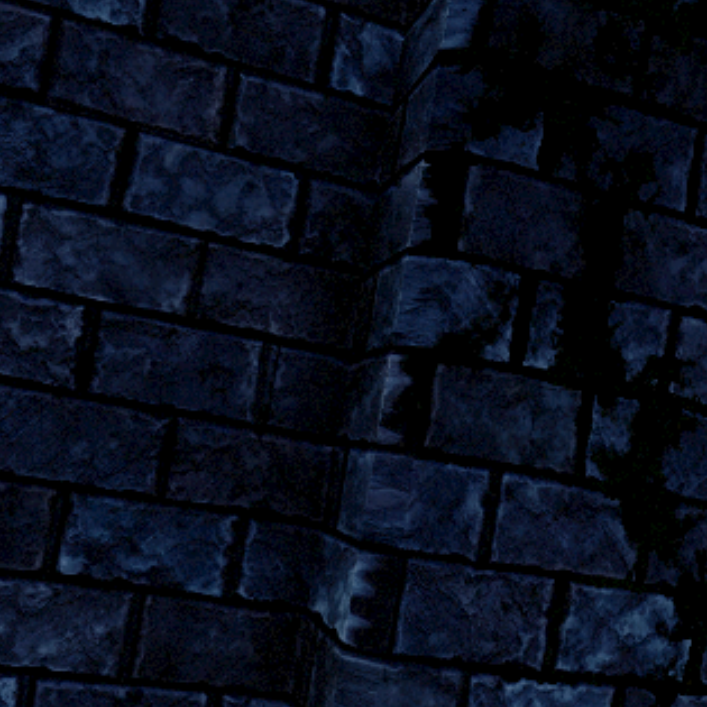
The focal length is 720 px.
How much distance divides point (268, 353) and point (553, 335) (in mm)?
572

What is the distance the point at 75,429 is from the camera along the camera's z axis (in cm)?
139

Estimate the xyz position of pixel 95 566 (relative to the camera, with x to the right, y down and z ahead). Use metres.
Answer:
(-0.53, 0.43, 1.37)

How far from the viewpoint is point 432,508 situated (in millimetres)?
1316

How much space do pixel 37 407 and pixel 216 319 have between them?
41cm

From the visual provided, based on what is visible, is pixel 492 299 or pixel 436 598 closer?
pixel 436 598

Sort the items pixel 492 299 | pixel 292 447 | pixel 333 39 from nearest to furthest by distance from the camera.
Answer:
pixel 492 299 < pixel 292 447 < pixel 333 39

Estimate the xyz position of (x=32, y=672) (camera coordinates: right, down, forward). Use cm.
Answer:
(-64, 64, 131)

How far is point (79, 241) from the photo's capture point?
4.70ft

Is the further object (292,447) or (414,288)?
(292,447)

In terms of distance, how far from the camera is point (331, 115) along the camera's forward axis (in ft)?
5.39

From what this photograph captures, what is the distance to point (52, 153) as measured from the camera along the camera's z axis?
1.44 m

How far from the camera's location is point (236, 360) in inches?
59.7

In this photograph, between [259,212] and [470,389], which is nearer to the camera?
[470,389]

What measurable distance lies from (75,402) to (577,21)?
123 cm

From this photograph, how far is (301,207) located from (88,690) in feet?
3.63

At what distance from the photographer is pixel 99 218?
1.45m

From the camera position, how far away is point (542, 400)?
4.63 feet

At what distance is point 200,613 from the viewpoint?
1433 millimetres

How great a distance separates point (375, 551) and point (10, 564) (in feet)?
2.36

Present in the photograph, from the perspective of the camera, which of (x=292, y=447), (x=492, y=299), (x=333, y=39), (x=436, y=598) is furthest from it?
(x=333, y=39)

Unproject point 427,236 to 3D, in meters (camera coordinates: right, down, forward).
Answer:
(0.13, -0.21, 1.39)

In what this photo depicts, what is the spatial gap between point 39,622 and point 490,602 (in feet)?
2.89
